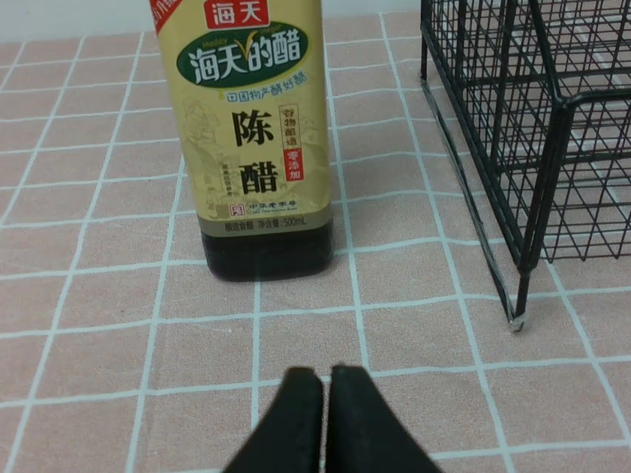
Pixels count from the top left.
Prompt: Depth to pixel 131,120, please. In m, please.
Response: 0.460 m.

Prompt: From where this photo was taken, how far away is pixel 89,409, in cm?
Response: 27.3 cm.

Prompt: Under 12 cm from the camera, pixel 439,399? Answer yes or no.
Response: No.

